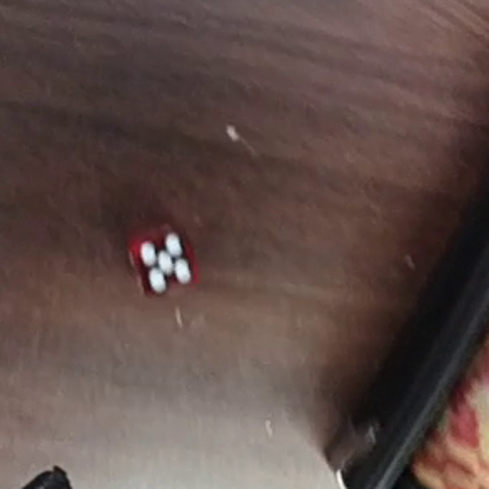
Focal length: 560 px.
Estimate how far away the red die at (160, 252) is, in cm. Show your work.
Actual size ≈ 1.7 cm
Edge pixels: (152, 230), (172, 286)
Size in pixels = √((172 − 152)² + (286 − 230)²) = 59 px
Distance from the camera = focal length × actual size / size in pixels = 560 × 1.7 / 59 = 16.1 cm
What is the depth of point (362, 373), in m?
0.18
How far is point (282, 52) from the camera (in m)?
0.17
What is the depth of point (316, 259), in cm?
17.2
